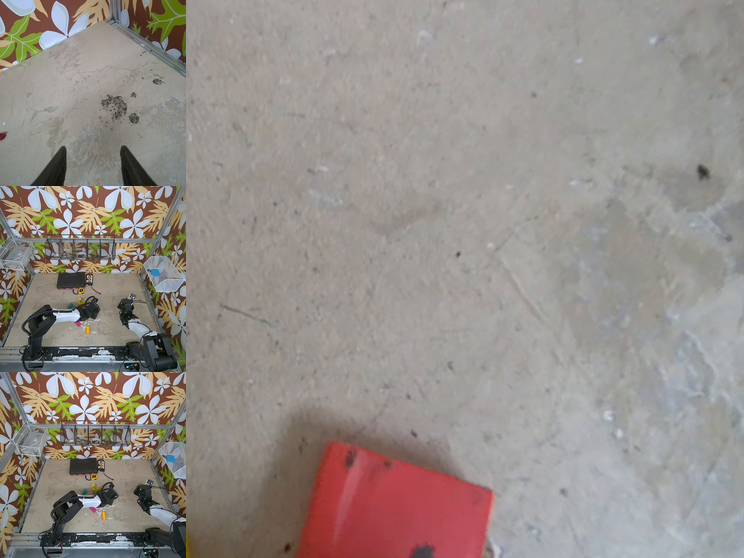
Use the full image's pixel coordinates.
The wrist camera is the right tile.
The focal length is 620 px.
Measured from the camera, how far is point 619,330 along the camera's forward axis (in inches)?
5.50

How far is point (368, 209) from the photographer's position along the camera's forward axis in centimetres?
13.1

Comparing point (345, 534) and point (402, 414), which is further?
point (402, 414)

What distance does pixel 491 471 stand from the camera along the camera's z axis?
0.12m

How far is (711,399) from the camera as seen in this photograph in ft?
0.46

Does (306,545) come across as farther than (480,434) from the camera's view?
No

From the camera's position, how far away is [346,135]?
0.13 m

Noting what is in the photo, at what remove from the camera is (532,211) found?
0.464ft

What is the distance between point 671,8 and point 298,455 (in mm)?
128

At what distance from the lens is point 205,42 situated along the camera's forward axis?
13.1cm

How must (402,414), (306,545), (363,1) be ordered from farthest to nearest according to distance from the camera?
(363,1)
(402,414)
(306,545)

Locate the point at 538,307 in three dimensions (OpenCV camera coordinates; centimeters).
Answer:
(1.4, 0.6, 13.6)

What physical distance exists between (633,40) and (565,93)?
21mm

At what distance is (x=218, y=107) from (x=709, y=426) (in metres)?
0.12

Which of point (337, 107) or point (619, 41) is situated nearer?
point (337, 107)

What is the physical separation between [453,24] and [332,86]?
3.2 cm

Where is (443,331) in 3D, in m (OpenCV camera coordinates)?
(-0.005, 0.010, 0.129)

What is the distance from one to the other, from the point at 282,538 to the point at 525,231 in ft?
0.25

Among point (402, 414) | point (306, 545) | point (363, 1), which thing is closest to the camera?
point (306, 545)

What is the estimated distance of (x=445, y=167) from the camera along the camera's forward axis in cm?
13.9

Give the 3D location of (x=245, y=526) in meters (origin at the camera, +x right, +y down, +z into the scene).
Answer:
(-0.041, 0.044, 0.109)

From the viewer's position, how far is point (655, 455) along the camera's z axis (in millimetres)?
135

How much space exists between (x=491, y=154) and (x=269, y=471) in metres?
0.08
